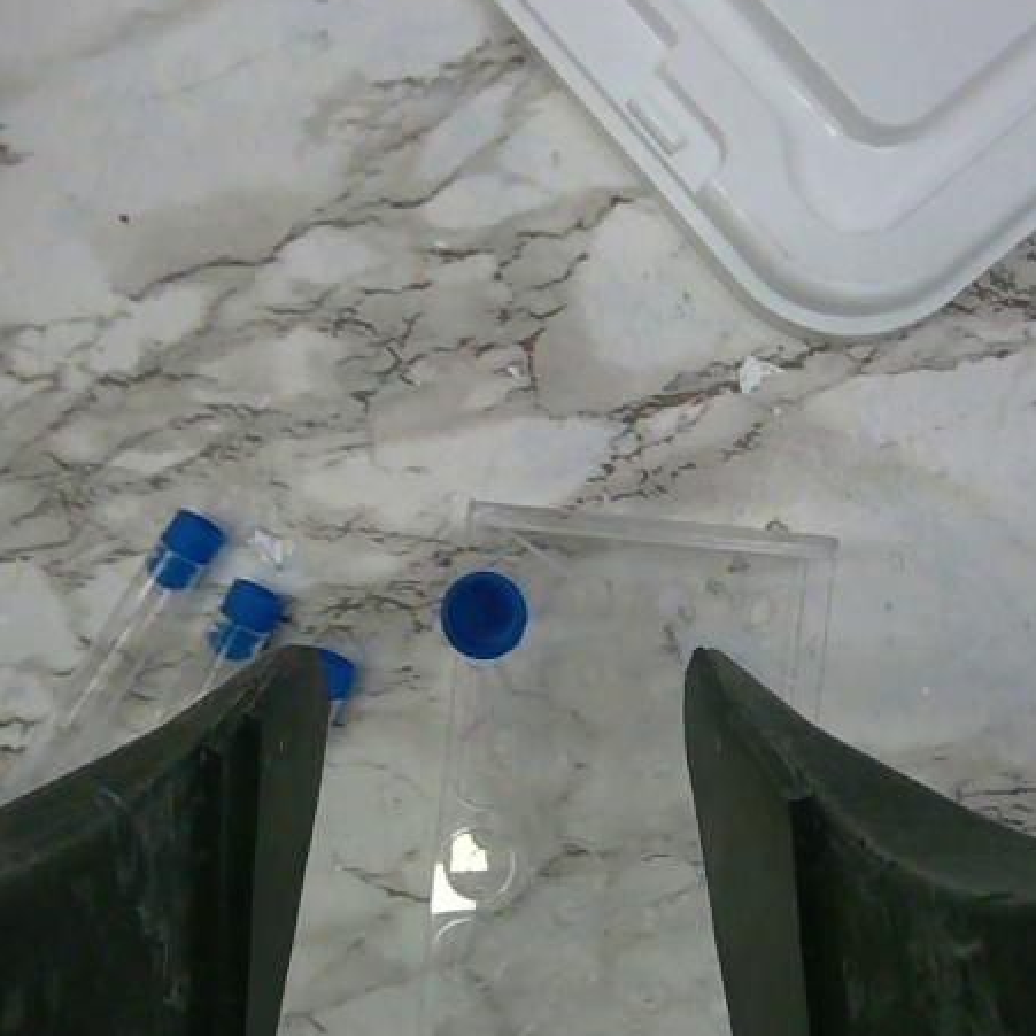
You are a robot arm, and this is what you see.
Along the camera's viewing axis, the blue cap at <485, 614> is 5.9 inches out.
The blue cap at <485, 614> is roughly 0.5 inches across.
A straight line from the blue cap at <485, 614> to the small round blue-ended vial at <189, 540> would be 4.3 inches long.
